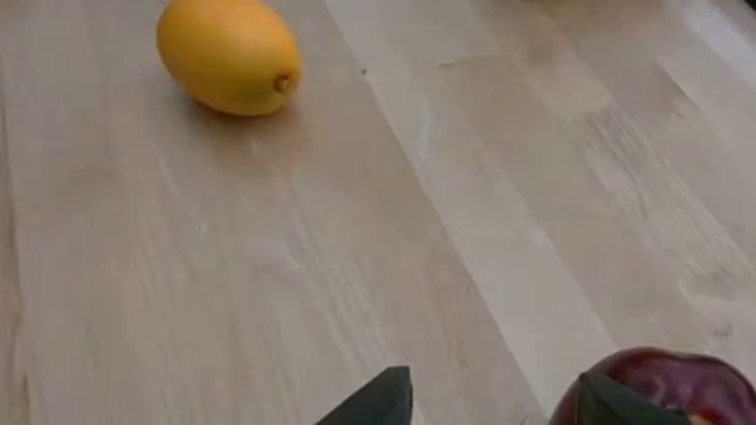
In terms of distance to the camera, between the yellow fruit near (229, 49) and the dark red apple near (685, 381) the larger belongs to the yellow fruit.
